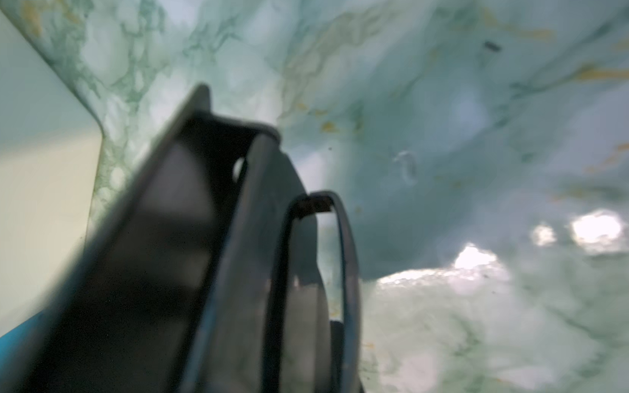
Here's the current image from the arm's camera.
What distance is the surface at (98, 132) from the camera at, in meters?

I'd say 0.146 meters.

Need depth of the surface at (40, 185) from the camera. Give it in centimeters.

Estimated at 14.1 centimeters.

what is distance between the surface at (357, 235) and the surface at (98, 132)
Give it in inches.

roughly 6.2 inches

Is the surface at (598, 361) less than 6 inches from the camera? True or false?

True.

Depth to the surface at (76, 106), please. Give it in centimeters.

About 14.1 centimeters.

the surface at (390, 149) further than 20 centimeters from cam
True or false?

False.

